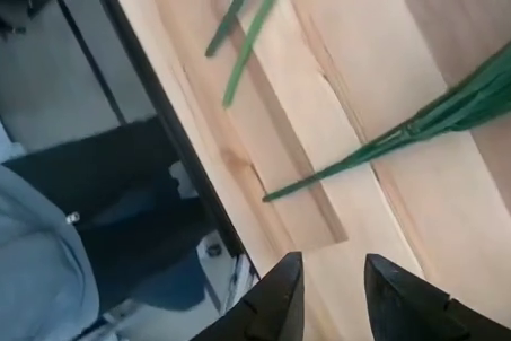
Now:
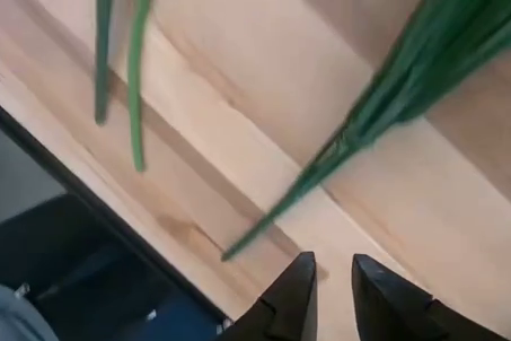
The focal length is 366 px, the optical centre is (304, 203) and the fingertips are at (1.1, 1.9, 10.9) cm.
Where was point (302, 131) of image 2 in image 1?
[372, 115]
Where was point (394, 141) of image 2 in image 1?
[441, 145]
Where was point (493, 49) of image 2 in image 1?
out of view
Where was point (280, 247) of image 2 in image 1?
[316, 202]
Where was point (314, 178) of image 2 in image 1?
[368, 155]
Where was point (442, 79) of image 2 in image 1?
[497, 107]
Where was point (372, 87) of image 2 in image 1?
[445, 97]
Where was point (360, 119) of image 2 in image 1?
[426, 118]
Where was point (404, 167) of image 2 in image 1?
[441, 167]
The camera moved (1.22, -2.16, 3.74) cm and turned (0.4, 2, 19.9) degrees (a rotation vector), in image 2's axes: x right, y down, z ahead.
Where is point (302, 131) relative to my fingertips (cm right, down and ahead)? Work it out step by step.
In image 1: (372, 115)
Lens distortion: small
Corrected for the turn = (372, 115) rotated by (-0.4, -2, -19.9) degrees = (326, 102)
Shift in y = 102 - 131 = -29 px
Pixels from centre = 102 - 203 = -101 px
Depth = (focal length * move down - pixels from centre * move ahead) / shift = (366 * (-2.16) - (-101) * 3.74) / (-29) = (-790.56 - (-377.74)) / (-29) = -412.82 / (-29) = 14.2 cm
Right of the camera = (x - centre x) * depth / focal length = (302 - 304) * 14.2 / 366 = -0.1 cm
Down from the camera = (y - centre y) * depth / focal length = (131 - 203) * 14.2 / 366 = -2.8 cm
From the fingertips = (right, down, depth) - fingertips = (-0.1, -2.8, 14.2) - (1.1, 1.9, 10.9) = (-1.2, -4.7, 3.3) cm
Is that point where the fingertips would close? no
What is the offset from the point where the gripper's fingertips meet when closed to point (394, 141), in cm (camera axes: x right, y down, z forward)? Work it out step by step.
In image 1: (441, 145)
Lens distortion: small
Corrected for the turn = (441, 145) rotated by (-0.4, -2, -19.9) degrees = (400, 108)
Shift in y = 108 - 141 = -33 px
Pixels from centre = 108 - 203 = -95 px
Depth = (focal length * move down - pixels from centre * move ahead) / shift = (366 * (-2.16) - (-95) * 3.74) / (-33) = (-790.56 - (-355.3)) / (-33) = -435.26 / (-33) = 13.2 cm
Right of the camera = (x - centre x) * depth / focal length = (394 - 304) * 13.2 / 366 = 3.2 cm
Down from the camera = (y - centre y) * depth / focal length = (141 - 203) * 13.2 / 366 = -2.2 cm
From the fingertips = (right, down, depth) - fingertips = (3.2, -2.2, 13.2) - (1.1, 1.9, 10.9) = (2.1, -4.1, 2.3) cm
Is that point where the fingertips would close? no
